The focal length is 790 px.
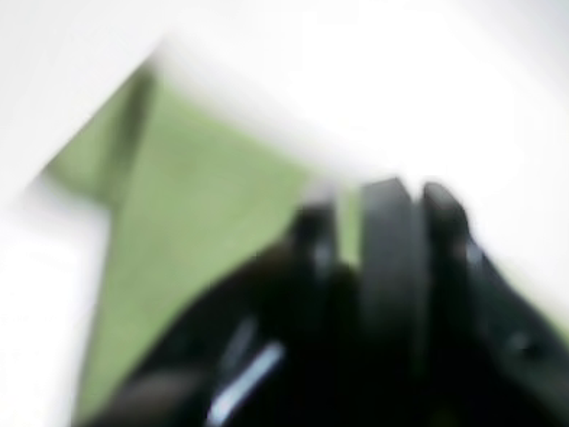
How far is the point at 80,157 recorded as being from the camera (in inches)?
13.40

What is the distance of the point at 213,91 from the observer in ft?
1.274

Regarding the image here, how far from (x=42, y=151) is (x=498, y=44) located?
319 mm

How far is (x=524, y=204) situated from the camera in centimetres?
46.6

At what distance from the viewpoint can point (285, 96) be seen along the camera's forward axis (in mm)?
410

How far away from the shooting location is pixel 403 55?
1.537 feet

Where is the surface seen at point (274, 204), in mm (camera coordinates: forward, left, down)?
(377, 4, -4)

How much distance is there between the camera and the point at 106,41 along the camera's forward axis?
372 millimetres

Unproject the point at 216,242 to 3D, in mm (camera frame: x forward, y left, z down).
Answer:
(352, 29, 13)

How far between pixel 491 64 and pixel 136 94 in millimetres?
250

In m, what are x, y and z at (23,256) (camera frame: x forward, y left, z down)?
(0.310, 0.098, 0.017)

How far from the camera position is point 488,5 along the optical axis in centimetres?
53.7

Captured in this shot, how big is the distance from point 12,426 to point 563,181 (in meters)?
0.363

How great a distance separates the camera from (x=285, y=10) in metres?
0.437

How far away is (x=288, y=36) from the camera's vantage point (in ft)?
1.409
